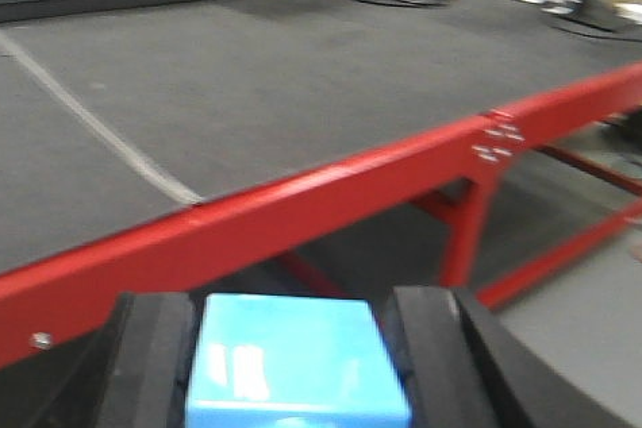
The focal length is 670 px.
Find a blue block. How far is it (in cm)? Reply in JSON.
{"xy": [296, 377], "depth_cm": 9.3}
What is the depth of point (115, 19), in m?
1.55
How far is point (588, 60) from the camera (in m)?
1.53
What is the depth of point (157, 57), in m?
1.34
